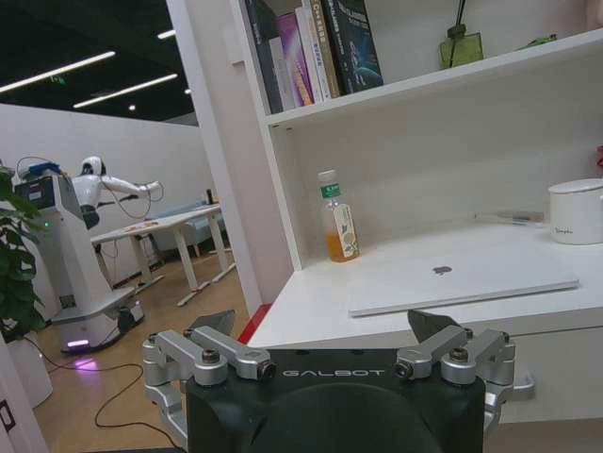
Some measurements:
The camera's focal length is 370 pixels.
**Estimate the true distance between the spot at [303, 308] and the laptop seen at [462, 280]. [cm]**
Looks like 25 cm.

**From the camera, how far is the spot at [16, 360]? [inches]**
It's about 78 in away.

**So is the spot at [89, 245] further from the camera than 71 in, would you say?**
Yes.

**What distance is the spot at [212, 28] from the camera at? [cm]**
98 cm from the camera.

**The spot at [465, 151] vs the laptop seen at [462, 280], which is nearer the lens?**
The laptop seen at [462, 280].

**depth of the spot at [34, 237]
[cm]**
Depth: 232 cm.

